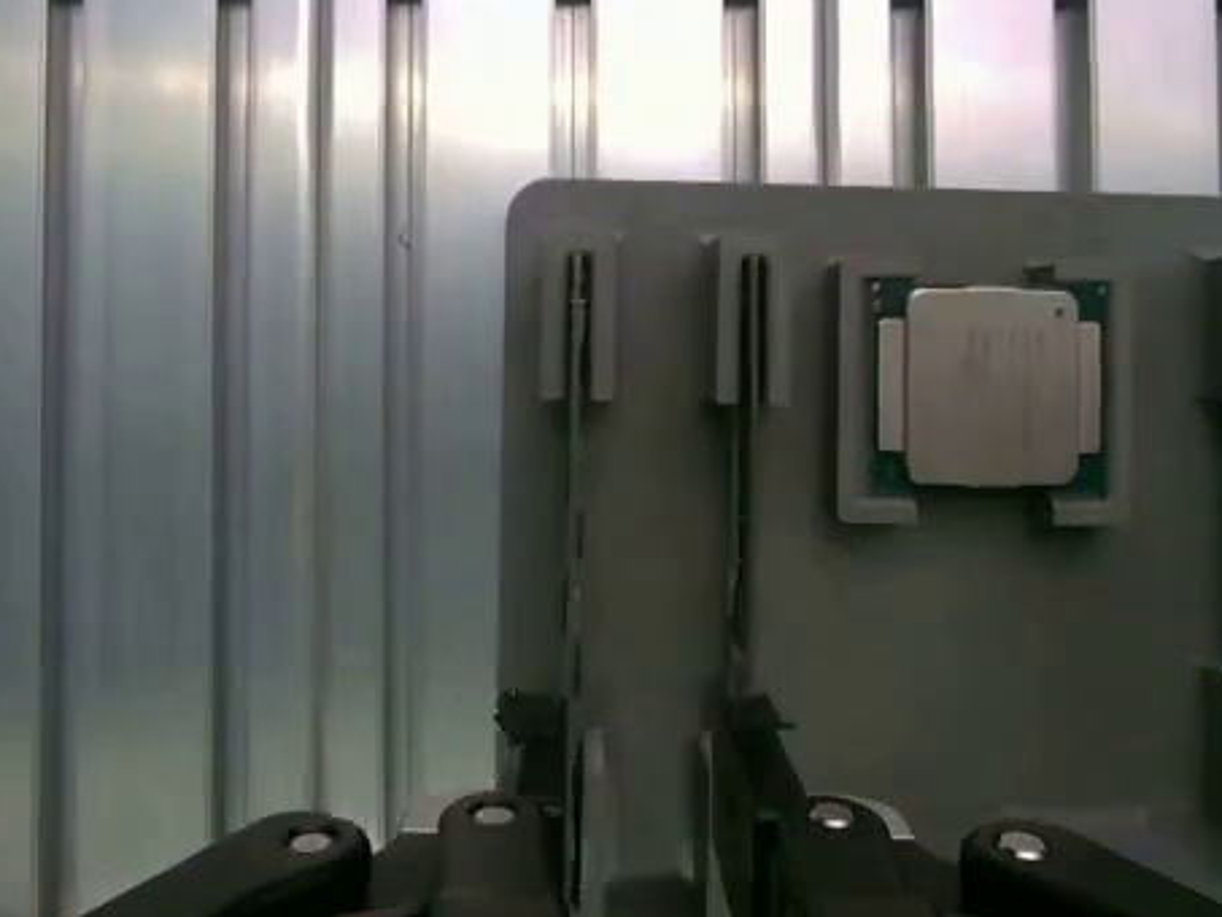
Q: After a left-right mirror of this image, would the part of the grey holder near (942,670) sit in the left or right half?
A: left
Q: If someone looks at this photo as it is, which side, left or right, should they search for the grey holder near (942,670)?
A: right
